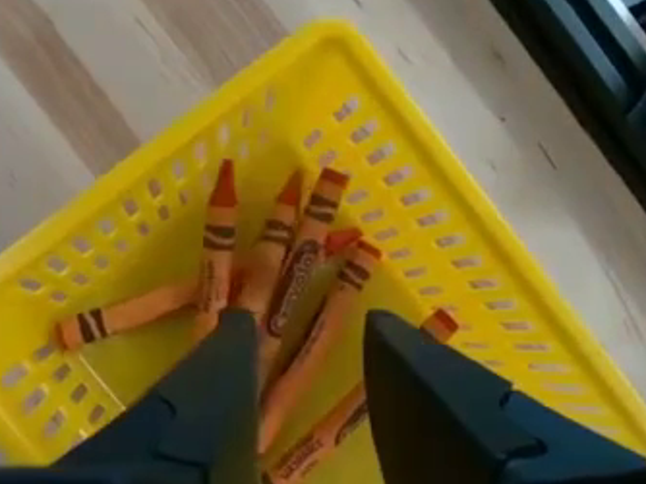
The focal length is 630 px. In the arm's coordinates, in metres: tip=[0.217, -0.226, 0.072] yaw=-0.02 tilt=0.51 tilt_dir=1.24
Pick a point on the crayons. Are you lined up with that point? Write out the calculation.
Crayons: pixel (289, 299)
Where the gripper would land: (252, 323)
Offset right in the image ≈ 0.008 m
Offset up in the image ≈ 0.007 m
Image right, in the arm's axes = (cos(yaw), sin(yaw)) = (cos(-0.02), sin(-0.02)) = (1.000, -0.020)
Image up, in the arm's axes = (-sin(yaw), cos(yaw)) = (0.020, 1.000)
Move = offset right × image right + offset up × image up = 0.008 × (1.000, -0.020) + 0.007 × (0.020, 1.000) = (0.008, 0.007) m
New position = tip + move = (0.217, -0.226) + (0.008, 0.007) = (0.225, -0.219) m
Distance to move = √(0.008² + 0.007²) = 0.011 m
Lined up (within 0.02 m)? 0.011 < 0.02, so yes
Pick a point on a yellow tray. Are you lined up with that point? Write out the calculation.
Yellow tray: pixel (115, 299)
Where the gripper would land: (252, 323)
Offset right in the image ≈ -0.040 m
Offset up in the image ≈ 0.006 m
Image right, in the arm's axes = (cos(yaw), sin(yaw)) = (cos(-0.02), sin(-0.02)) = (1.000, -0.020)
Image up, in the arm's axes = (-sin(yaw), cos(yaw)) = (0.020, 1.000)
Move = offset right × image right + offset up × image up = -0.040 × (1.000, -0.020) + 0.006 × (0.020, 1.000) = (-0.040, 0.007) m
New position = tip + move = (0.217, -0.226) + (-0.040, 0.007) = (0.177, -0.219) m
Distance to move = √((-0.040)² + 0.007²) = 0.041 m
Lined up (within 0.02 m)? 0.041 ≥ 0.02, so no
